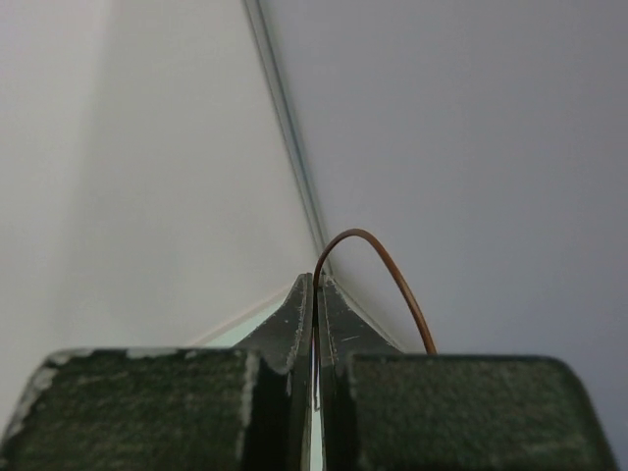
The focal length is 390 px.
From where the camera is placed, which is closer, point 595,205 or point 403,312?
point 595,205

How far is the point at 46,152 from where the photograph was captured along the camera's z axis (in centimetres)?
58.3

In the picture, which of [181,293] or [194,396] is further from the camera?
[181,293]

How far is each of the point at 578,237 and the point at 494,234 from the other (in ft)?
0.323

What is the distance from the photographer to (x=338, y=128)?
0.635m

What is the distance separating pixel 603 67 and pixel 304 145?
0.568 m

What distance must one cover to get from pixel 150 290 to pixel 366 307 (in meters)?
0.479

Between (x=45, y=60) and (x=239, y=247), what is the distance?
18.44 inches

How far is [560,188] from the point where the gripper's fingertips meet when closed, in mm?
301

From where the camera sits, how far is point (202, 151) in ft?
2.320

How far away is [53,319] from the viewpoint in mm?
713

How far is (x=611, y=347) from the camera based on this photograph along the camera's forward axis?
0.371 m

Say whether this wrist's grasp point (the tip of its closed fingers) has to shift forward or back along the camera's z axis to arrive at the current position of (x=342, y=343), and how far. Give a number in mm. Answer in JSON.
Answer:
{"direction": "back", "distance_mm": 69}

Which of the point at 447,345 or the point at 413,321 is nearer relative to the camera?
the point at 447,345

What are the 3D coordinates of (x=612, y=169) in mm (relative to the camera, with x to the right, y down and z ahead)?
(232, -54, 298)

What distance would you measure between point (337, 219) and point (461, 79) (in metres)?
0.466

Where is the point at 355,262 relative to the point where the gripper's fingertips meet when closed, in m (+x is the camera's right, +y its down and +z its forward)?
(0.083, 0.037, 0.693)

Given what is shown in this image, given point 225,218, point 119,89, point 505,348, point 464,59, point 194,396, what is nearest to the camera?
point 194,396

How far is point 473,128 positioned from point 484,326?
0.286m

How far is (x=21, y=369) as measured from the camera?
2.386ft

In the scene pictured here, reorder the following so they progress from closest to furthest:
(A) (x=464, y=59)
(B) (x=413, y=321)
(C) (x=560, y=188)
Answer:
(C) (x=560, y=188) → (A) (x=464, y=59) → (B) (x=413, y=321)

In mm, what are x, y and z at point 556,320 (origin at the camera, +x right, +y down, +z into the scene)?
(262, 90, 418)

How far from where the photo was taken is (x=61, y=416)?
0.101 ft

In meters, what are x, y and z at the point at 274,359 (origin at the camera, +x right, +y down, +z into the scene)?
(-0.008, 0.023, 0.072)

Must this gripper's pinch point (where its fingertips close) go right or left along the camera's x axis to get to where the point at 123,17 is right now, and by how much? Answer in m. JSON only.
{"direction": "left", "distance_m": 0.283}

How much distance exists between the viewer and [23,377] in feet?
2.415

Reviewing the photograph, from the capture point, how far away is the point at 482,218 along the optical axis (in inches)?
17.54
